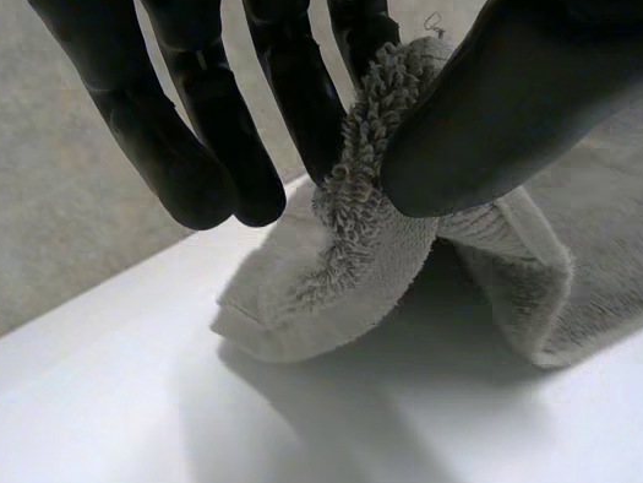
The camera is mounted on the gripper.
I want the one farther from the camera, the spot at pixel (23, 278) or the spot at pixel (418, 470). spot at pixel (23, 278)
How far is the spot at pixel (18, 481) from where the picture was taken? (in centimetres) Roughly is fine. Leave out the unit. 30
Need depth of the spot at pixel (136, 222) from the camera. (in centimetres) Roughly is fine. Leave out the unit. 59
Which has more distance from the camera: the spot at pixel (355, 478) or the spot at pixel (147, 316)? spot at pixel (147, 316)
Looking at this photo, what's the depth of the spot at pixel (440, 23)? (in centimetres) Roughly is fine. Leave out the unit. 68
